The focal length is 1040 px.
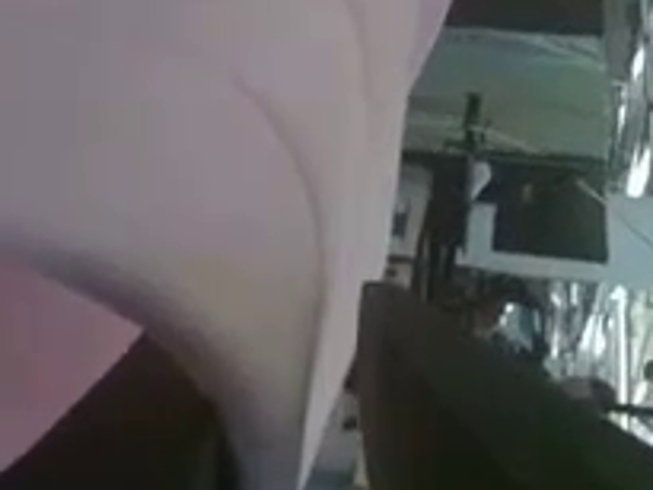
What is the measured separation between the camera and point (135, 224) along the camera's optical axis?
9.4cm

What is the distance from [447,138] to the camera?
447.3 cm

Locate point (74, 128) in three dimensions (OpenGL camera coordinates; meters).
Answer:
(-0.025, 0.012, -0.100)

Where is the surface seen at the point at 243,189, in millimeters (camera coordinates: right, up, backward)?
(-9, 6, -106)

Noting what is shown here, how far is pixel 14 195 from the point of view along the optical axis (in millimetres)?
93

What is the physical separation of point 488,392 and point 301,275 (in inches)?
1.16

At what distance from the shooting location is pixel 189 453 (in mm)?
72

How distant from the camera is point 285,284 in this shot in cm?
10.2

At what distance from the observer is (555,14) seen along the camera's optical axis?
16.661 ft

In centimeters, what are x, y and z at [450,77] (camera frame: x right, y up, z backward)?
(55.0, 76.4, -477.3)

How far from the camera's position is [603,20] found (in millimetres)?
5040

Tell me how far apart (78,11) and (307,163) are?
0.102 feet

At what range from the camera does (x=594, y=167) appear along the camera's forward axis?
14.403ft

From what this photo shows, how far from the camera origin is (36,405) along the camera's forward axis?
16.4 centimetres

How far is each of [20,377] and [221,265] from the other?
2.92 inches

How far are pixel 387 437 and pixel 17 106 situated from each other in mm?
48
